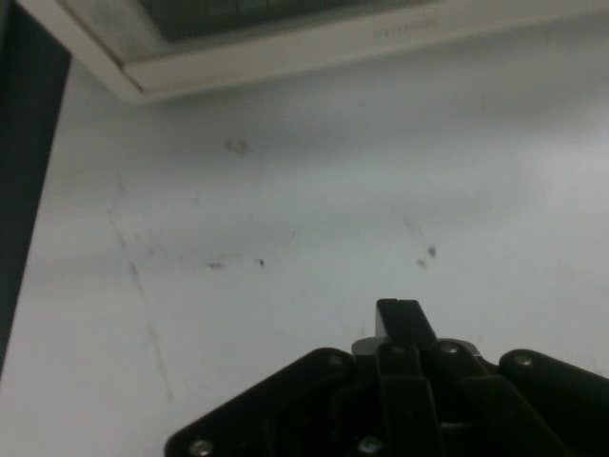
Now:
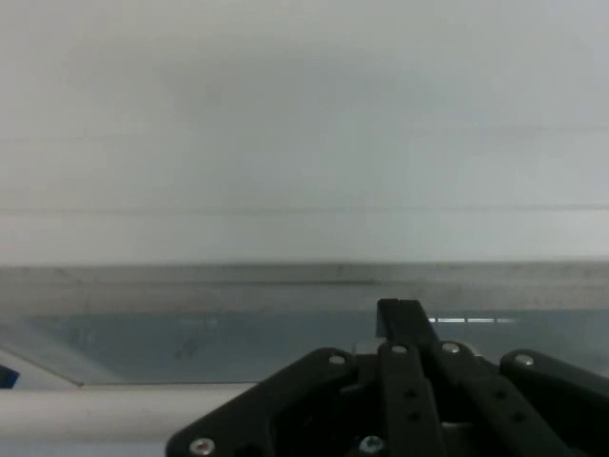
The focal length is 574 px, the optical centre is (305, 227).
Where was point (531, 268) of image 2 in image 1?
out of view
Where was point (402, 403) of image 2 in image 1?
on the gripper
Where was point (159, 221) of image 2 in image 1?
out of view
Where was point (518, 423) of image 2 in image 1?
on the gripper
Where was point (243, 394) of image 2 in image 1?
on the gripper
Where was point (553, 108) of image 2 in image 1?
out of view
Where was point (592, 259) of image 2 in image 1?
out of view
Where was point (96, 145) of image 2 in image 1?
out of view
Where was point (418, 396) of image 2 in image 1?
on the gripper
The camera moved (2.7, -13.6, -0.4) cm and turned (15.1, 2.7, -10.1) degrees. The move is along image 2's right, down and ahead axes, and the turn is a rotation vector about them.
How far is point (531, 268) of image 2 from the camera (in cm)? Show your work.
Same point in image 1: out of view, so can't triangulate
Depth ≈ 20.6 cm
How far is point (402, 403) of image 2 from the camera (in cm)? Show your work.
Same point in image 1: it moves with the camera, so can't triangulate
Depth ≈ 11.2 cm
